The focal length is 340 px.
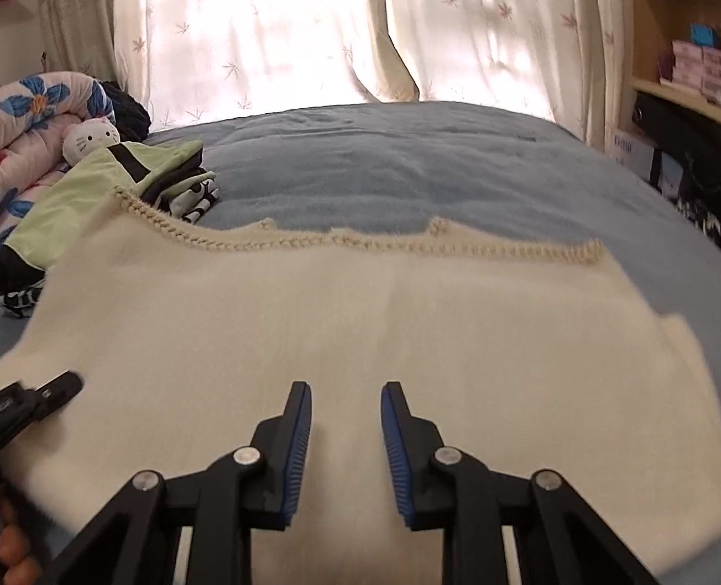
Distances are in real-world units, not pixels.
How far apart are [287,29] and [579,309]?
3.717 feet

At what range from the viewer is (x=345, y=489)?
12.2 cm

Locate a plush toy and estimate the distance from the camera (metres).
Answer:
[88, 138], 0.548 metres

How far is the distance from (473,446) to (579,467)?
0.214ft

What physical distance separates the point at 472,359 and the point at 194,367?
0.520ft

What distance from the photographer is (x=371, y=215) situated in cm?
37.0

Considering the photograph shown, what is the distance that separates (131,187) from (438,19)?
1.020m

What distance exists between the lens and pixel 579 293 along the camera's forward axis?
234mm

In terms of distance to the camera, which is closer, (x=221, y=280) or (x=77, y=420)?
(x=77, y=420)

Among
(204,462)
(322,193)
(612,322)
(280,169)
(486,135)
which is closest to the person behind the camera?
(204,462)

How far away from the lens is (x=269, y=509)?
0.064 metres

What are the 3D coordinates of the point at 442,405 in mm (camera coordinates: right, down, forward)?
(41, 55, 157)

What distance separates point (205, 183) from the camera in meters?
0.407

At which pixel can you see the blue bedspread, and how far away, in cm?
(428, 161), 50.0 cm

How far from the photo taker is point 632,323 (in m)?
0.207

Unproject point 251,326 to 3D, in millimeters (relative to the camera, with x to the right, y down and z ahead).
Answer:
(-66, 21, 198)

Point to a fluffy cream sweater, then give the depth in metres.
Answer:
(372, 321), 0.201 metres

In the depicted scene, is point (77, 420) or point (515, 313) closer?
point (77, 420)

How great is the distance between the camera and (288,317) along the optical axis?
204 mm

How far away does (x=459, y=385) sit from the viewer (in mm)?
167
